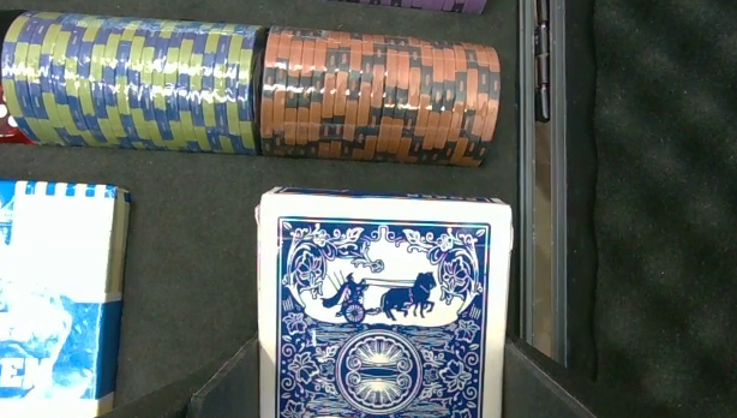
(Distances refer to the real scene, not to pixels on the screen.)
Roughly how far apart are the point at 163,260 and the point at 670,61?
6.48 inches

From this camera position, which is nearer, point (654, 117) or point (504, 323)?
point (504, 323)

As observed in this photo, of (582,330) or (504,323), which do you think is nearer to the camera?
(504,323)

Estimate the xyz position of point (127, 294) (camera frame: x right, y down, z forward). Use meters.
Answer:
(-0.069, 0.025, 0.152)

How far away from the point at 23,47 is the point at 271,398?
114mm

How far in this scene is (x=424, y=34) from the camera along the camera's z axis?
0.551 feet

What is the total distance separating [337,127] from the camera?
150 millimetres

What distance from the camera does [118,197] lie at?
0.490 feet

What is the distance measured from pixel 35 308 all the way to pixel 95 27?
0.08m

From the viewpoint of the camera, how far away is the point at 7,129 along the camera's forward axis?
6.36 inches

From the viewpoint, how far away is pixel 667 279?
5.96 inches

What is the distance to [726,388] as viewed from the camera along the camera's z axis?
0.14 metres

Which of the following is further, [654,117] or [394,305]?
[654,117]

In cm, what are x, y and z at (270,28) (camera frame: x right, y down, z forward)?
(-2.8, -5.3, 15.3)

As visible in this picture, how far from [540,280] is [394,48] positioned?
0.08 metres

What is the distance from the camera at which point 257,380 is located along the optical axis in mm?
130

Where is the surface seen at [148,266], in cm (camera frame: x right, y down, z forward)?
(-6.4, 1.7, 15.3)

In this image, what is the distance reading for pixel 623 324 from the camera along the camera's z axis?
157 millimetres

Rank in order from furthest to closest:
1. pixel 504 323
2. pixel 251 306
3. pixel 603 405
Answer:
pixel 251 306 > pixel 504 323 > pixel 603 405

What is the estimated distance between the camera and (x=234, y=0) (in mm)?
165

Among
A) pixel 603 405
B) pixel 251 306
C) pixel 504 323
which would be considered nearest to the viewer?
pixel 603 405

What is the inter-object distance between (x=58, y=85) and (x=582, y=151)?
155mm

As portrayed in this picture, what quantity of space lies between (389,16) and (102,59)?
0.280 feet
